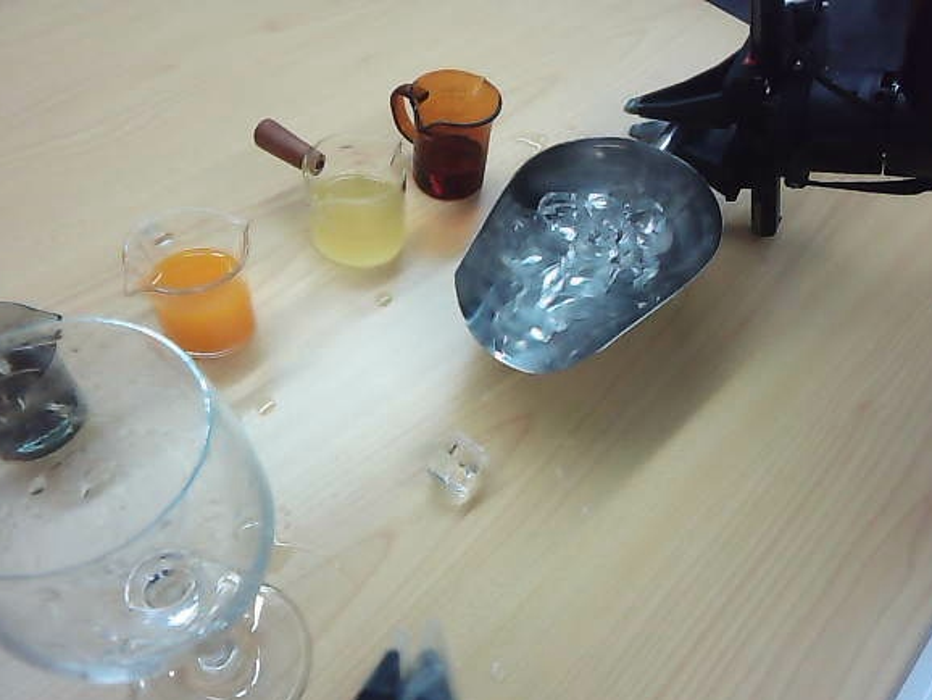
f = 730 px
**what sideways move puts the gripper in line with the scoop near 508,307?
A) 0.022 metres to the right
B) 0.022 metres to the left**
A) 0.022 metres to the right

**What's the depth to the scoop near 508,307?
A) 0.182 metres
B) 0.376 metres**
B) 0.376 metres

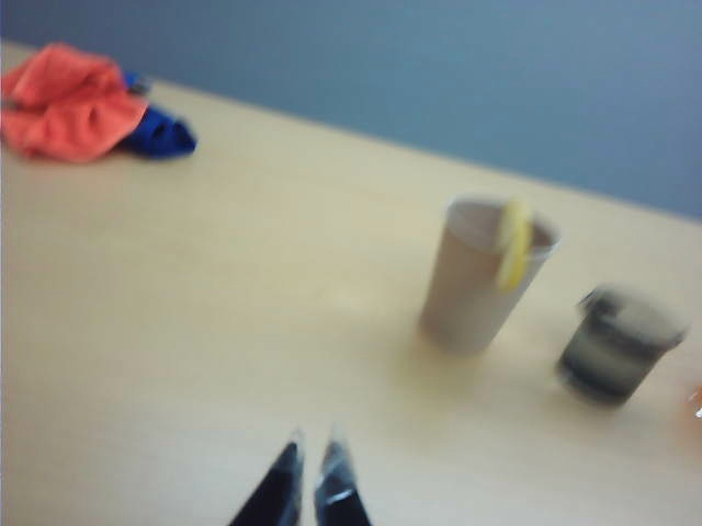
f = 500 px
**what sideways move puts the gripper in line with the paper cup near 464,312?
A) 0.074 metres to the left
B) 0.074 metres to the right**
B) 0.074 metres to the right

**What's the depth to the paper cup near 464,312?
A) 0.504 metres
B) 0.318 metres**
B) 0.318 metres

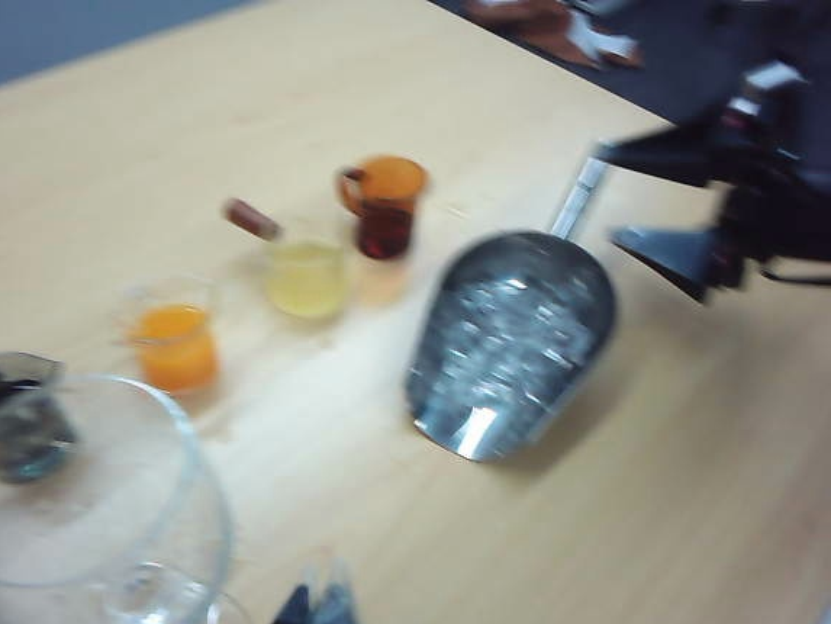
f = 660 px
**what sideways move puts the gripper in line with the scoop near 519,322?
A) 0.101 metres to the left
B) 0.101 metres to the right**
B) 0.101 metres to the right

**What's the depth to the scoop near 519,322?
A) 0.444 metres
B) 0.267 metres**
A) 0.444 metres

